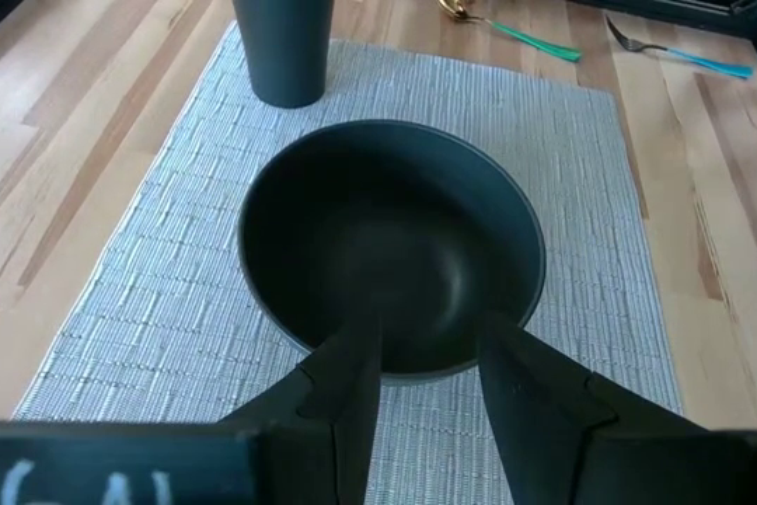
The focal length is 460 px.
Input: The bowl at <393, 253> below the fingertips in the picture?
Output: No.
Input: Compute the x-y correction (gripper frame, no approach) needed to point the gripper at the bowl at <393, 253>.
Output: Aligning the claw with the bowl at <393, 253> in the tool frame takes 0.01 metres left and 0.04 metres down.
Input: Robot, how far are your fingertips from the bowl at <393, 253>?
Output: The fingertips are 0.18 metres from the bowl at <393, 253>.
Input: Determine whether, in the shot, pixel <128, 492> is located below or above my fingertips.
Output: In the shot, pixel <128, 492> is below the fingertips.
